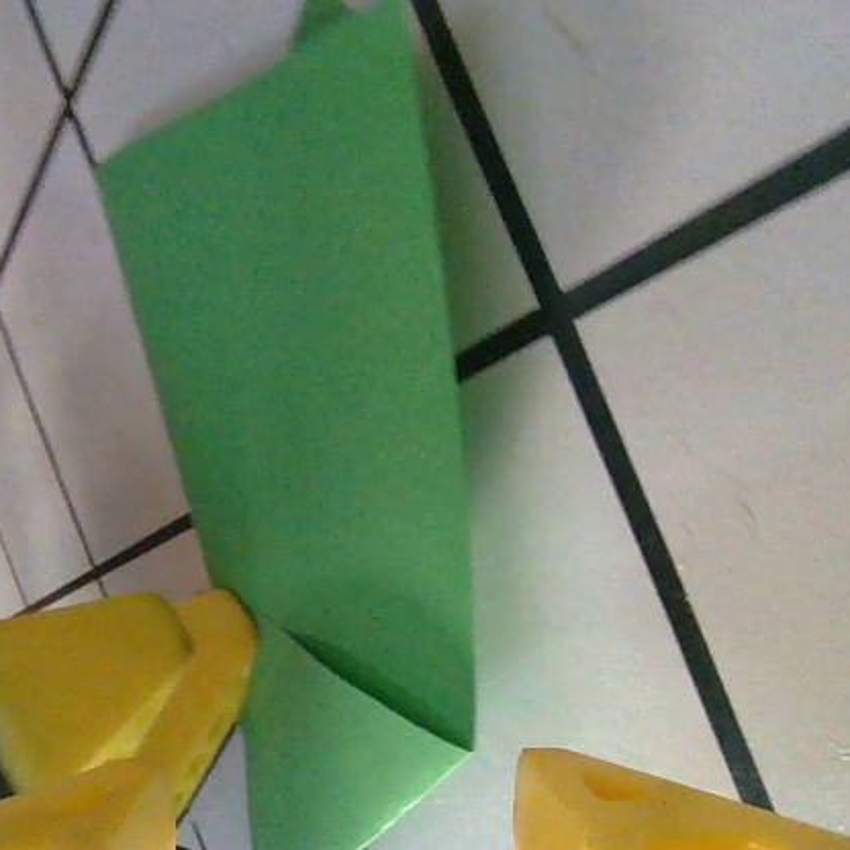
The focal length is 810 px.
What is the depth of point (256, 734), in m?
0.19
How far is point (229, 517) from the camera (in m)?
0.18
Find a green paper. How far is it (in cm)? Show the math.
Pixel: (274, 219)
Opposite edges: (251, 85), (367, 842)
Apparent span = √((367 - 251)² + (842 - 85)²) = 766 px
Physical span ≈ 13.6 cm
Depth = focal length × physical span / apparent span = 810 × 13.6 / 766 = 14.4 cm
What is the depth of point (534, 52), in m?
0.09
